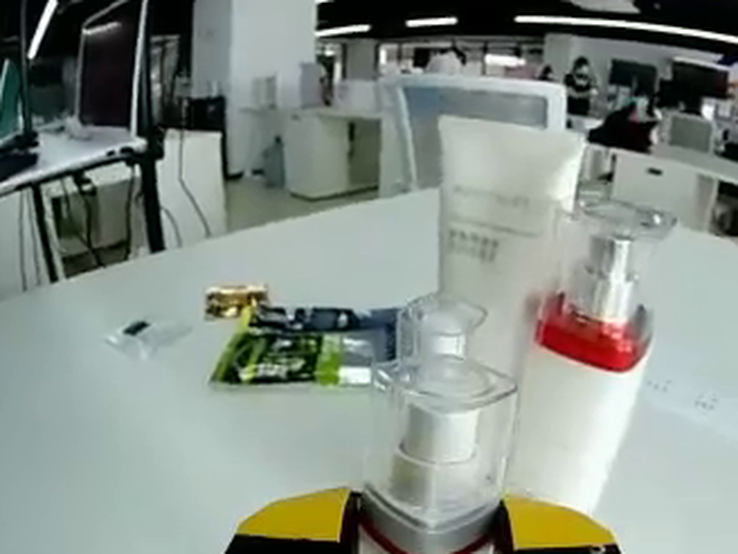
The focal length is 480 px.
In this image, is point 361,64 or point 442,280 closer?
point 442,280

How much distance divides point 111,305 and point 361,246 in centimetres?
31.3

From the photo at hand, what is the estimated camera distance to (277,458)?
25.9 centimetres

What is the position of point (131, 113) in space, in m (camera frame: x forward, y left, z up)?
(0.619, 0.360, 0.240)

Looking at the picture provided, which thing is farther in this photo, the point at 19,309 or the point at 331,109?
the point at 331,109

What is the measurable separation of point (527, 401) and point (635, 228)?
7.2cm

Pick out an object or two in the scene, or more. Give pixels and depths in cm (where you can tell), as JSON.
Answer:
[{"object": "small gold packet", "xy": [235, 307], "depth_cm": 44.1}, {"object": "white tube", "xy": [505, 242], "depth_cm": 16.5}, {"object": "clear cap", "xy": [442, 325]}, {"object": "red collar", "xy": [590, 336], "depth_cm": 13.8}, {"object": "white table", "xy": [52, 503], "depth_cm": 20.6}]

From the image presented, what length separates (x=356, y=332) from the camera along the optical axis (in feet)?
1.282

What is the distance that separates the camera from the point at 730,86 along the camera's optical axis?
327.5 centimetres

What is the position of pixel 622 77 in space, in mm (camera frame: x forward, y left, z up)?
(4541, -2840, 2312)

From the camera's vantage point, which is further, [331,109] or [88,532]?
[331,109]

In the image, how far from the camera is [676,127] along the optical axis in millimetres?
3083

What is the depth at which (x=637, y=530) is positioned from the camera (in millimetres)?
192

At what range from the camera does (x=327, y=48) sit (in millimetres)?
5349

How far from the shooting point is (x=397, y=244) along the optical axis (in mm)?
614

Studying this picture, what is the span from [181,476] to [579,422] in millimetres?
214

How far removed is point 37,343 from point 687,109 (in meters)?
4.904

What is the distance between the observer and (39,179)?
0.542 metres
